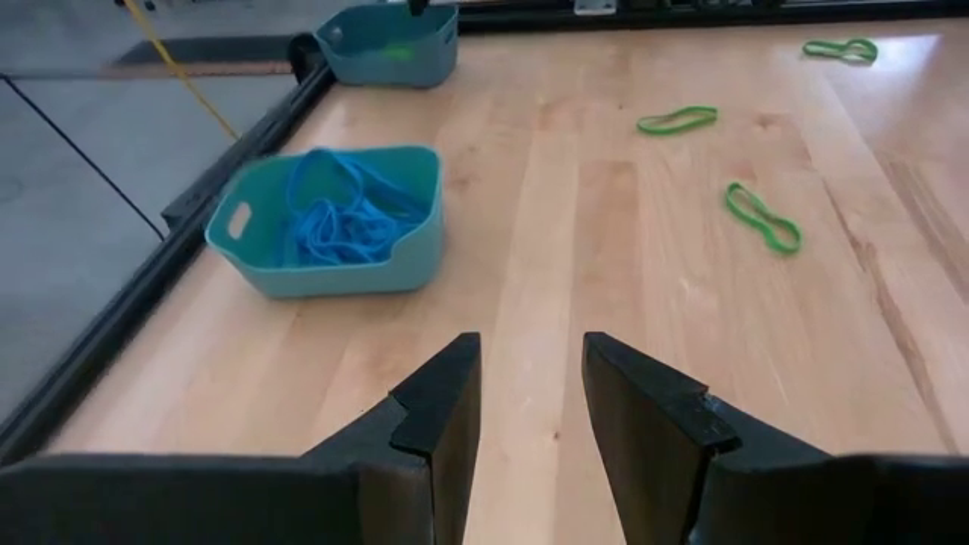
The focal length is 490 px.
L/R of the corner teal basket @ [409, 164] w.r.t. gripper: left
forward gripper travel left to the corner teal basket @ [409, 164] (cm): 28.0
